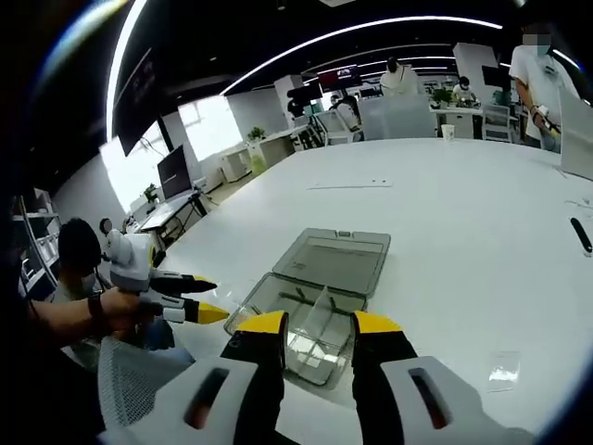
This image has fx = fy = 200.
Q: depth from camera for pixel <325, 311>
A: The camera is 0.244 m from pixel <325, 311>.
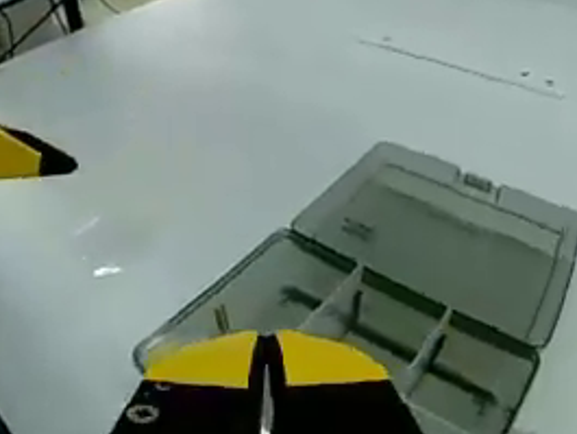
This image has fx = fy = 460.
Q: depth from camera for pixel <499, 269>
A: The camera is 0.256 m from pixel <499, 269>.
